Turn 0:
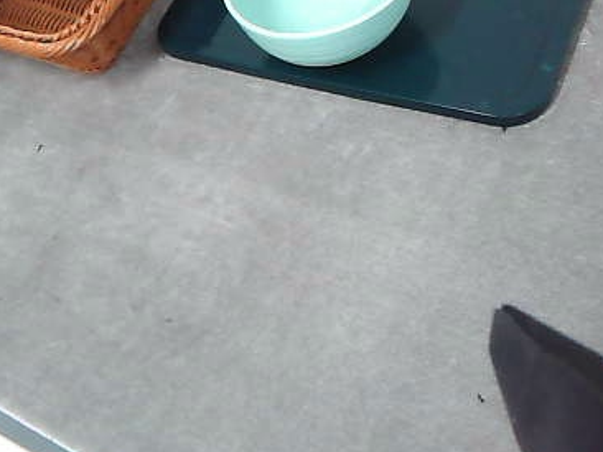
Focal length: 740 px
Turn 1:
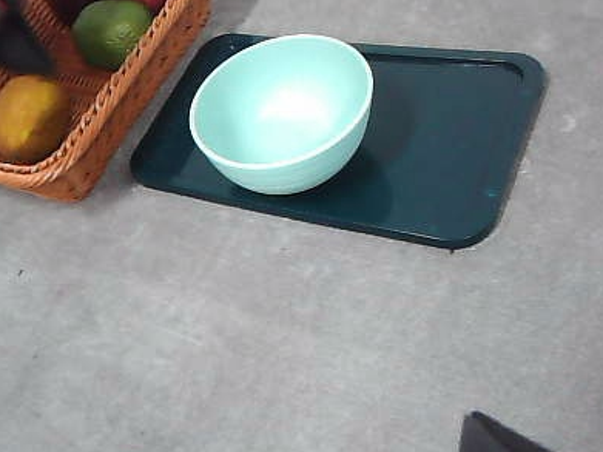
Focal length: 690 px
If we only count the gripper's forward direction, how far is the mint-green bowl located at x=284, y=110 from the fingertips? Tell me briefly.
0.407 m.
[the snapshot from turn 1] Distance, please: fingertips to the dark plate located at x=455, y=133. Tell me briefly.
Around 0.396 m, I'd say.
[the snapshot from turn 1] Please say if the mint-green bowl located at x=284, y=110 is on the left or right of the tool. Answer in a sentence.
The answer is right.
